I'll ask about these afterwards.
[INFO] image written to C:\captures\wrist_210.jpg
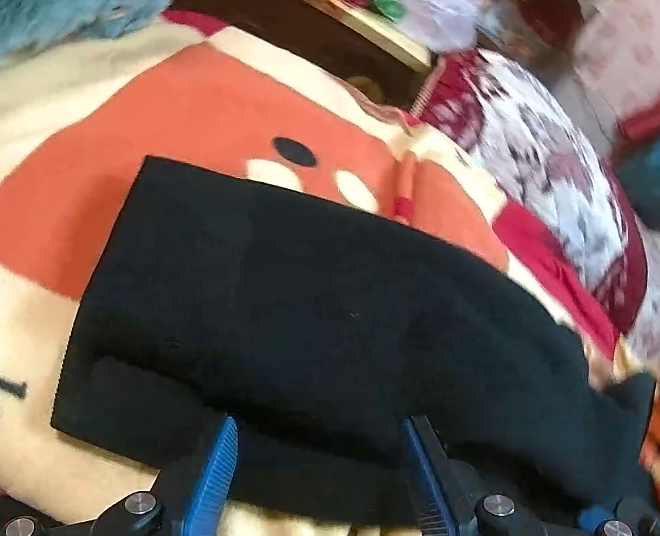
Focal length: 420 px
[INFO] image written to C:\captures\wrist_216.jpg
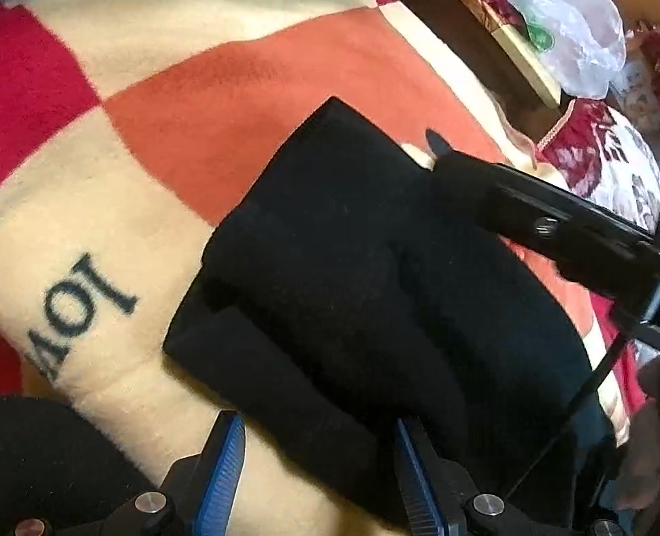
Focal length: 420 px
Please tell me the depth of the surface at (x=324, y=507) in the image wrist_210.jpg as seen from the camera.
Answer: 5.2in.
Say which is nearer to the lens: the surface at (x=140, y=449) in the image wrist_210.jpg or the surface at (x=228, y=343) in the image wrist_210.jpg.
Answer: The surface at (x=140, y=449) in the image wrist_210.jpg.
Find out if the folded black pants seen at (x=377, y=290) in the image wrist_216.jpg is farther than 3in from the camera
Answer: Yes.
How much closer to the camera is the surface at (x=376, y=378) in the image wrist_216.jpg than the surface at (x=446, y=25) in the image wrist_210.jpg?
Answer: 22.1in.
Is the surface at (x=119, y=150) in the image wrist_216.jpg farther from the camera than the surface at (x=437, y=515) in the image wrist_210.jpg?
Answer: Yes.
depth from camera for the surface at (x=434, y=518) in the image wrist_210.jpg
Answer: 3.0in.
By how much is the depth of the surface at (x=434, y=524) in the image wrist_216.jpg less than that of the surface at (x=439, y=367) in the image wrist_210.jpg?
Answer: 4.0in.
